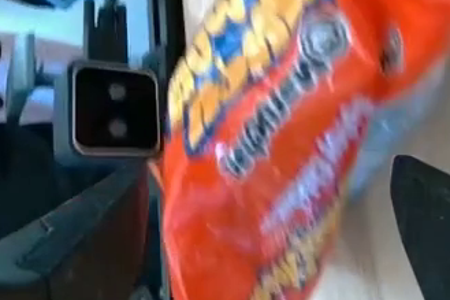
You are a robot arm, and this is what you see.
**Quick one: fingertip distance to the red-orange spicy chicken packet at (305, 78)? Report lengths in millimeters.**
About 28 mm.

